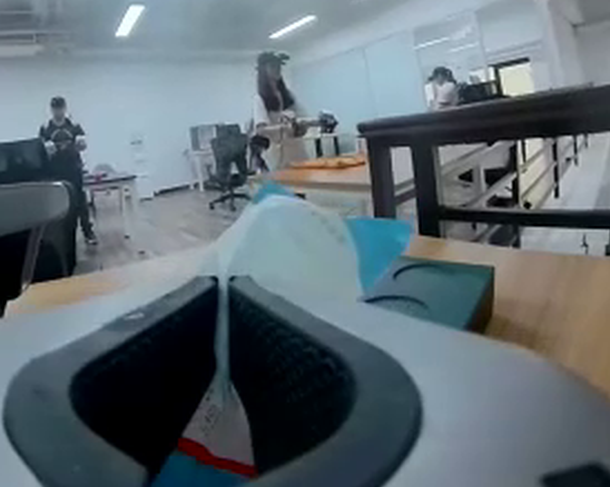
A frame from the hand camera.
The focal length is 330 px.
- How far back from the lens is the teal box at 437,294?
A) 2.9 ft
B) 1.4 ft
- B
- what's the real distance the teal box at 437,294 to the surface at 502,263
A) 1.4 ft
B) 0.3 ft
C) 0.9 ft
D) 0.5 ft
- C
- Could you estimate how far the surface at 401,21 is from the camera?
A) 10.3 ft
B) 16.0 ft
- B
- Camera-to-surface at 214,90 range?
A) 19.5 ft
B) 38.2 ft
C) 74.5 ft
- A
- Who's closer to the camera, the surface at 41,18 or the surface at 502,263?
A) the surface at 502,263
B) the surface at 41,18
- A
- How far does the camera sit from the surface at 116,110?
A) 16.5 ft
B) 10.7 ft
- A
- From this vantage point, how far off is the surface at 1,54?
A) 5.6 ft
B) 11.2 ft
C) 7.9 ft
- B
